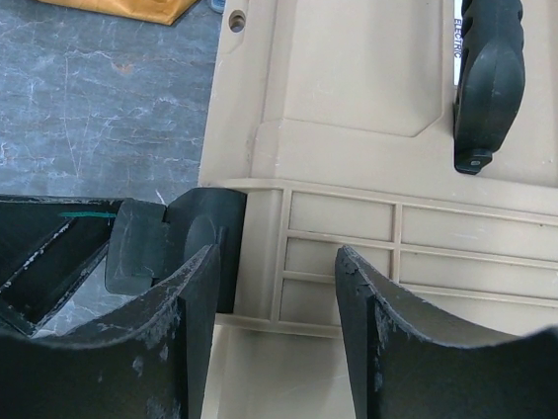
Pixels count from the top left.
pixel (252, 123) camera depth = 0.19 m
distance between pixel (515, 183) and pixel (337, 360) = 0.11 m
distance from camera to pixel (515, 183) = 0.17 m
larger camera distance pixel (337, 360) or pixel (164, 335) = pixel (337, 360)
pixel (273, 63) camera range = 0.18 m
